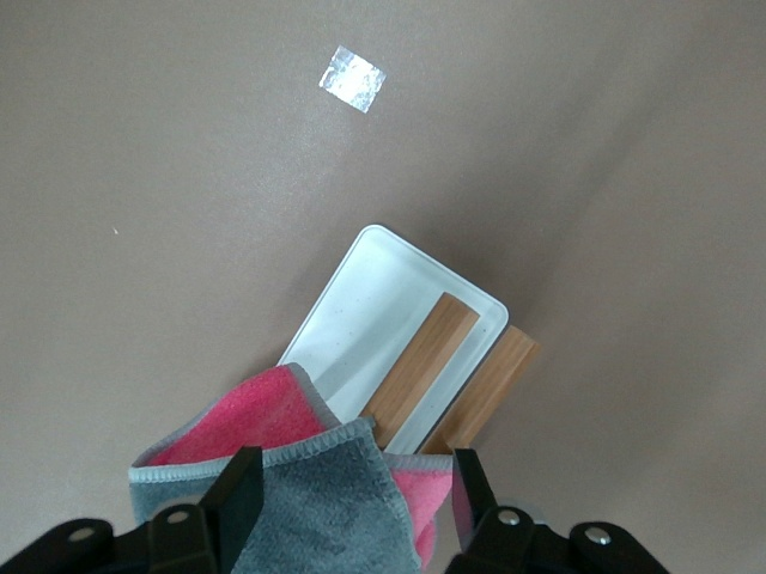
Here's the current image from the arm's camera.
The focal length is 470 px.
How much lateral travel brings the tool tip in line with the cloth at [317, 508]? left by 14 millimeters
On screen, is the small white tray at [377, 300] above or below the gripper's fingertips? above
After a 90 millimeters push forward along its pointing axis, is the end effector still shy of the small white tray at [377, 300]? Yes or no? yes
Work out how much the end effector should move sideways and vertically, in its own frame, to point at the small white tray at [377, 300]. right by 5 millimeters / up by 47 millimeters
